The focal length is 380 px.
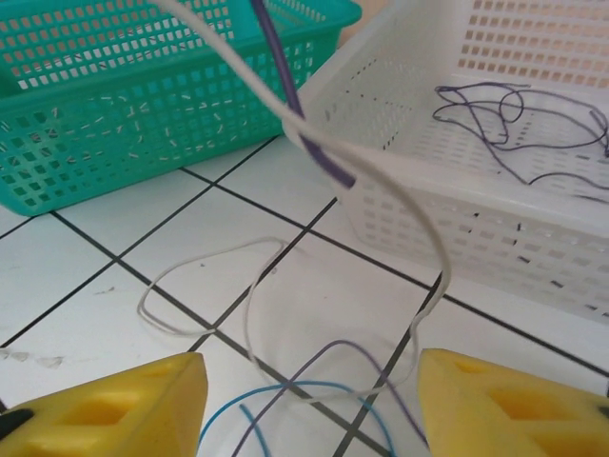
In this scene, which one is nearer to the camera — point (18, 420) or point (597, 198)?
point (18, 420)

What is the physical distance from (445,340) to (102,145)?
0.27m

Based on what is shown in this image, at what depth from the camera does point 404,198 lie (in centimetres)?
18.1

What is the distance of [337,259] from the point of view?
261 millimetres

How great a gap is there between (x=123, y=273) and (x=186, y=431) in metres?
0.21

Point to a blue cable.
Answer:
(304, 383)

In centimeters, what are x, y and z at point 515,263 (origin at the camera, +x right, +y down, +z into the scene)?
(11.2, 1.6, 19.7)

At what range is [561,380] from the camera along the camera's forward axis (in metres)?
0.20

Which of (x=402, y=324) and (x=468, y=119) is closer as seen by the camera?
(x=402, y=324)

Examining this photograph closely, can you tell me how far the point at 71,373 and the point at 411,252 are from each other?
216 millimetres

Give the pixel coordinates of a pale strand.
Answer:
(400, 190)

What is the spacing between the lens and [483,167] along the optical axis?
0.31 m

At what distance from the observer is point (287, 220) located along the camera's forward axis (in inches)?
11.39

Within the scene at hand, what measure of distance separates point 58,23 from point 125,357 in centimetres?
38.0

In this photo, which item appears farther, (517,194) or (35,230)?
(35,230)

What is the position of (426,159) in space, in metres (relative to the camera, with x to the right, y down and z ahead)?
(0.106, -0.063, 0.325)

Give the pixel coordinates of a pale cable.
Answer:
(209, 254)

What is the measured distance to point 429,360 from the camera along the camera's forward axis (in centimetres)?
8.6

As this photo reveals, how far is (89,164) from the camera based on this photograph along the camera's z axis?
0.29 meters

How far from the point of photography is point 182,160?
1.084ft
